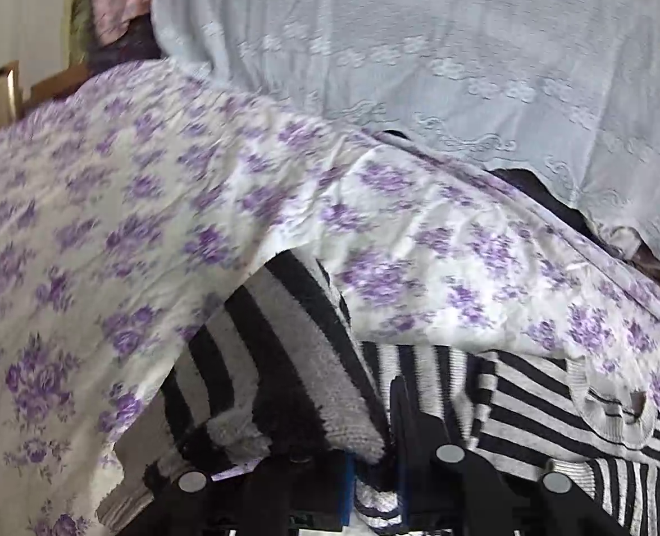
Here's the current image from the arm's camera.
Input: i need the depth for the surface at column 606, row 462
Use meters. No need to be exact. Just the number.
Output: 0.19
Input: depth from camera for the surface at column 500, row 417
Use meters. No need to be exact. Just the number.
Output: 0.23
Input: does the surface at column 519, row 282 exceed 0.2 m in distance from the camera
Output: Yes.
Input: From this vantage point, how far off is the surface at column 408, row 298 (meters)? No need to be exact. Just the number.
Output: 0.29
